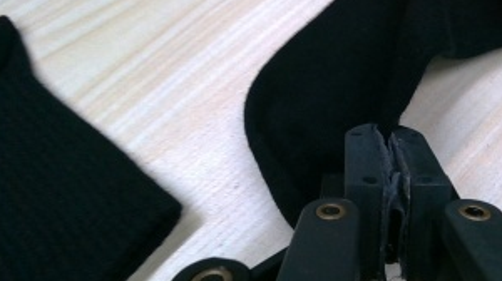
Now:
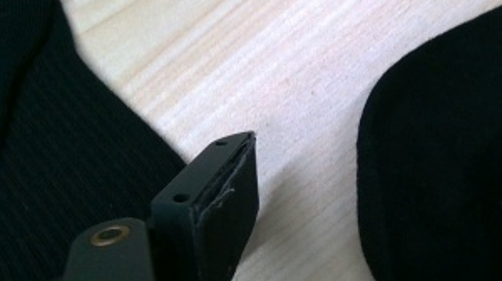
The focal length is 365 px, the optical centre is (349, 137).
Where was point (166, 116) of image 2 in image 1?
[116, 123]
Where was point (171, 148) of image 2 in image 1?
[119, 149]
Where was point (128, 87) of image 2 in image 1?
[81, 102]
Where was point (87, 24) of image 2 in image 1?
[46, 51]
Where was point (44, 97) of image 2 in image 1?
[0, 114]
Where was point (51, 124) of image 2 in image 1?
[5, 137]
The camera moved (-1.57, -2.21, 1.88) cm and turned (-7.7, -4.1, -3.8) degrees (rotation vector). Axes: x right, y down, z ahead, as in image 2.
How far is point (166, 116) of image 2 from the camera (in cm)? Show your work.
Match in image 1: (116, 123)
Lens distortion: small
With the camera's turn undone = (116, 123) rotated by (7.7, 4.1, 3.8) degrees = (151, 61)
Parallax in y = 61 - 116 = -55 px
Pixels from centre = 61 - 137 = -76 px
Depth = (focal length × move down - pixels from centre × move ahead) / parallax = (365 × (-2.21) - (-76) × 1.88) / (-55) = (-806.65 - (-142.88)) / (-55) = -663.77 / (-55) = 12.1 cm
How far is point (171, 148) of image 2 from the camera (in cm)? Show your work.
Match in image 1: (119, 149)
Lens distortion: small
With the camera's turn undone = (119, 149) rotated by (7.7, 4.1, 3.8) degrees = (154, 86)
Parallax in y = 86 - 148 = -62 px
Pixels from centre = 86 - 137 = -51 px
Depth = (focal length × move down - pixels from centre × move ahead) / parallax = (365 × (-2.21) - (-51) × 1.88) / (-62) = (-806.65 - (-95.88)) / (-62) = -710.77 / (-62) = 11.5 cm
